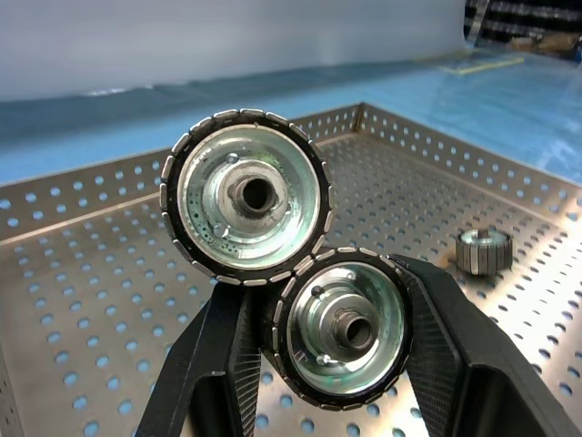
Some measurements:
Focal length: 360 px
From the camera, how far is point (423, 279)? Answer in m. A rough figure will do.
0.08
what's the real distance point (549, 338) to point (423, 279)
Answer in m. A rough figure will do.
0.19
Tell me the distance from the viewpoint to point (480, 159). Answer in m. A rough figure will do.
0.35
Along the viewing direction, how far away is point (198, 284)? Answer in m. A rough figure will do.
0.23
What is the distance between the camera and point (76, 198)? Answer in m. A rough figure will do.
0.26
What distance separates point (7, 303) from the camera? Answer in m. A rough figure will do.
0.20
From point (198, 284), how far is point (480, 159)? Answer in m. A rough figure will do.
0.29
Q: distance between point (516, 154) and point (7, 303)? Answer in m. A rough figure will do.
0.53
